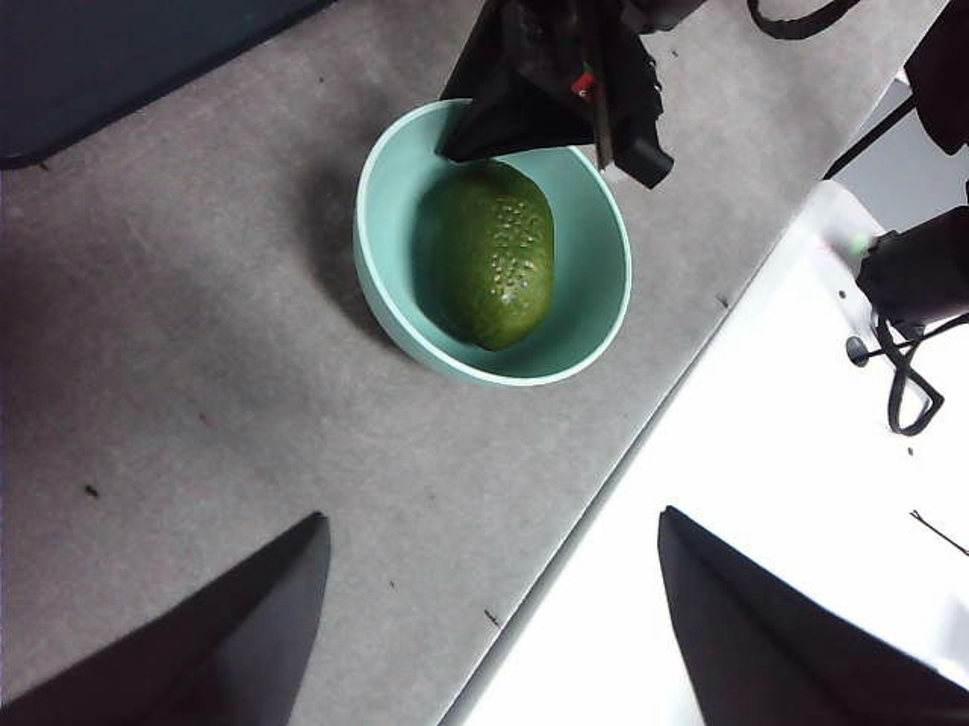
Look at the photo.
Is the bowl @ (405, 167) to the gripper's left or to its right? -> Left, judging by the image.
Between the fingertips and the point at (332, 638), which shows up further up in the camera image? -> The fingertips are further up in the camera image.
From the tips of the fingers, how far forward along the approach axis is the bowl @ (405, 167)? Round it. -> That'd be 0.20 m.
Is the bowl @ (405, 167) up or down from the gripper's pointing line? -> Go up.
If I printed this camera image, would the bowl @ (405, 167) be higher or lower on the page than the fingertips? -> In the camera image, the bowl @ (405, 167) appears higher than the fingertips.
